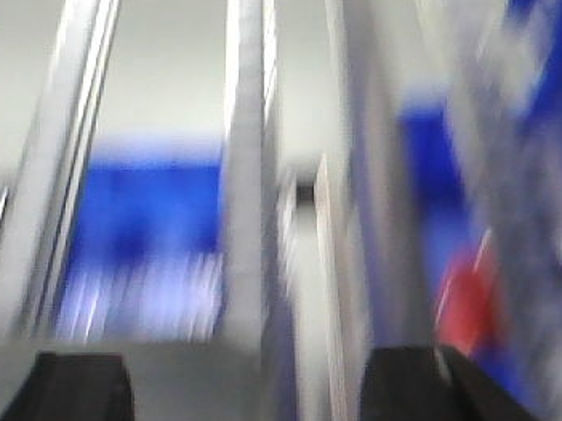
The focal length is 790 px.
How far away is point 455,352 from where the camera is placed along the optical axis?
0.11m

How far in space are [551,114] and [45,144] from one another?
1.126 feet

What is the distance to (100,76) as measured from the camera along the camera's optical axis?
2.112 ft

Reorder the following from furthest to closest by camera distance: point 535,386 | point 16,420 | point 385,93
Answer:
point 385,93 > point 535,386 > point 16,420

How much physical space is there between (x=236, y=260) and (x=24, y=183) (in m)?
0.17

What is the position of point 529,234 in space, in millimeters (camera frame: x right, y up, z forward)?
(142, -14, 465)

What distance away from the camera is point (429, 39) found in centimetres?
61.8

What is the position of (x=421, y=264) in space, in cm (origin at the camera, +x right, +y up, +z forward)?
(8.5, -3.3, 48.8)

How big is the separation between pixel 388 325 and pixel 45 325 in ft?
0.67

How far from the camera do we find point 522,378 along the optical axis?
1.336ft

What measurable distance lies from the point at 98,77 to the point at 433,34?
270 millimetres

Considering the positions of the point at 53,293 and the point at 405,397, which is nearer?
the point at 405,397

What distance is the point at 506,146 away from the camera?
508 millimetres

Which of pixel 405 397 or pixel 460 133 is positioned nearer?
pixel 405 397

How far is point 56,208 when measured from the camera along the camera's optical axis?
0.52 m

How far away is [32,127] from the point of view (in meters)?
0.57

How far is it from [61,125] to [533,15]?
0.34 metres

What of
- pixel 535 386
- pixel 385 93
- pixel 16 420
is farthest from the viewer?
pixel 385 93

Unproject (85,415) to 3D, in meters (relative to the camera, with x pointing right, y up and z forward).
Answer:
(-0.024, -0.025, 0.095)

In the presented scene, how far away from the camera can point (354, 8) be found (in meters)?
0.64

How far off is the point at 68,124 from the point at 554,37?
0.34m

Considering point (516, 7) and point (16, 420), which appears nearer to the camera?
point (16, 420)

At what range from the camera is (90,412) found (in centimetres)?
9.6
